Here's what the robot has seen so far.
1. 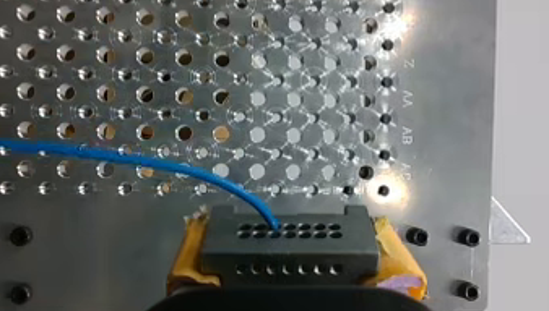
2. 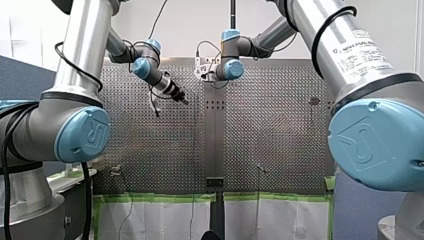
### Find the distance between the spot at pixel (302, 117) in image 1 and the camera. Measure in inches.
10.5

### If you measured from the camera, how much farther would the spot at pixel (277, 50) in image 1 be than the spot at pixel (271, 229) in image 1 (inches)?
6.0

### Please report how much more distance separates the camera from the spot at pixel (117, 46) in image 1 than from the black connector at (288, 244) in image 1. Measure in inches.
5.9

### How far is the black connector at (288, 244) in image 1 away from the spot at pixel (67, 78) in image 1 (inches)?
7.7

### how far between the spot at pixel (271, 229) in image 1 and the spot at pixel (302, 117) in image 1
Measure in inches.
6.2

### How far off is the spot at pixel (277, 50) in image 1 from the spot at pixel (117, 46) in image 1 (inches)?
3.3

